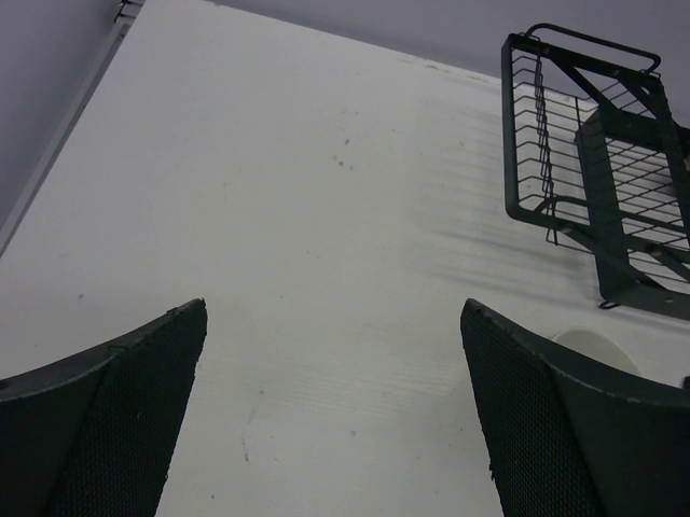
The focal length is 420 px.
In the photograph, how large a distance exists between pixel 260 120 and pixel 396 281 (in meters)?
0.269

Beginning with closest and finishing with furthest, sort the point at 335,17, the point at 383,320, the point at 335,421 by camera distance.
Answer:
the point at 335,421 → the point at 383,320 → the point at 335,17

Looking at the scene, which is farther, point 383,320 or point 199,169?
point 199,169

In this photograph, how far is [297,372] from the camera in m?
0.403

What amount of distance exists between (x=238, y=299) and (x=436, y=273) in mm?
220

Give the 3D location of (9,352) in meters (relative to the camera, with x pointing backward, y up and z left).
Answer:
(-0.362, -0.079, 0.299)

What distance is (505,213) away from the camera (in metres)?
0.543

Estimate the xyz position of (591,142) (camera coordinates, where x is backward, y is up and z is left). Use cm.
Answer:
(-56.4, 16.2, -32.5)

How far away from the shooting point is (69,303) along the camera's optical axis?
390mm

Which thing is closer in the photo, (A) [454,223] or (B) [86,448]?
(B) [86,448]

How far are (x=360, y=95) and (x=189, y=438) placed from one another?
472 millimetres

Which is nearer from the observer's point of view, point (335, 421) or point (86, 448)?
point (86, 448)

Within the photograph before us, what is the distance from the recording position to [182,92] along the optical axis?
528 millimetres

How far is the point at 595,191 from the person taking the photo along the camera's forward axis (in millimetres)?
529

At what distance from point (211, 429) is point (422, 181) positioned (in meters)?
0.371

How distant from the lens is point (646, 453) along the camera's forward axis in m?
0.060

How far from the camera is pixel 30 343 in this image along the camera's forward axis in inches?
14.53

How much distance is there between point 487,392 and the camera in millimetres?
119

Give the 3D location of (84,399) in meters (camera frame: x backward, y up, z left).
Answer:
(-0.083, -0.027, 0.053)

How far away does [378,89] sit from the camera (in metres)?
0.597

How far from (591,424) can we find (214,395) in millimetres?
361

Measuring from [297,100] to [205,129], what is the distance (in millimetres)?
128

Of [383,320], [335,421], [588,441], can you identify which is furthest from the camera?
[383,320]
